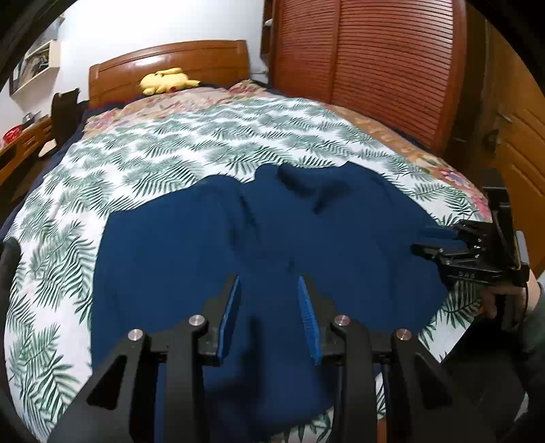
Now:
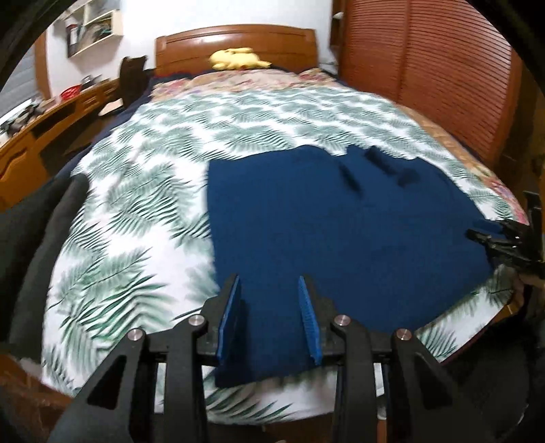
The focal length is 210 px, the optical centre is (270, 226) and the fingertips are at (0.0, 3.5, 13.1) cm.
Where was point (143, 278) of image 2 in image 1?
[57, 358]
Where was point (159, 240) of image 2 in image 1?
[67, 315]
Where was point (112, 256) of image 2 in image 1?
[38, 332]
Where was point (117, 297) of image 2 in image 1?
[45, 375]
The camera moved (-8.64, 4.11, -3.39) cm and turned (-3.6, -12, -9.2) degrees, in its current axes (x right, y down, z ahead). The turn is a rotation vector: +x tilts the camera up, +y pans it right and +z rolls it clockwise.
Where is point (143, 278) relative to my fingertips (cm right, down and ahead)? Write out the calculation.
In image 1: (57, 358)
Lens distortion: too large to triangulate
Depth by eye ~ 17.8 cm
Right of the camera ~ -12.8 cm
Down from the camera ~ 5.2 cm
Offset = (right, down, depth) - fingertips = (-12.8, 5.2, 17.8) - (0.0, 3.5, 13.1) = (-12.8, 1.7, 4.7) cm
Is that point where the fingertips would close? no
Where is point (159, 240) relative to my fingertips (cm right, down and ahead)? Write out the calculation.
In image 1: (67, 315)
Lens distortion: too large to triangulate
Depth by eye ~ 22.7 cm
Right of the camera ~ -13.5 cm
Down from the camera ~ 1.6 cm
Offset = (right, down, depth) - fingertips = (-13.5, 1.6, 22.7) - (0.0, 3.5, 13.1) = (-13.5, -1.9, 9.6) cm
Is that point where the fingertips would close? no
